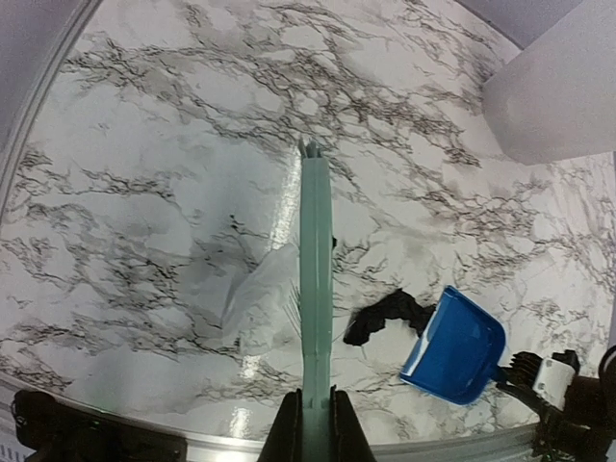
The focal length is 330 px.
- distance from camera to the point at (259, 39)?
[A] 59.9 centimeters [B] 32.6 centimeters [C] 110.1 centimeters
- B
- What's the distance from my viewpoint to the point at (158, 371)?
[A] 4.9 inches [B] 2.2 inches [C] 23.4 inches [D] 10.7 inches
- D
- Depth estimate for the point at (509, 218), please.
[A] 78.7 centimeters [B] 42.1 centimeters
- B
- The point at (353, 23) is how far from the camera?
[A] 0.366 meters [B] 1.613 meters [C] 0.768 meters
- A
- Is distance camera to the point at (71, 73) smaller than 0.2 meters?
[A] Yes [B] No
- B
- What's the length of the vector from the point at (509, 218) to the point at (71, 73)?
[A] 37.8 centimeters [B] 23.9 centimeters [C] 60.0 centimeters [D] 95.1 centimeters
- C
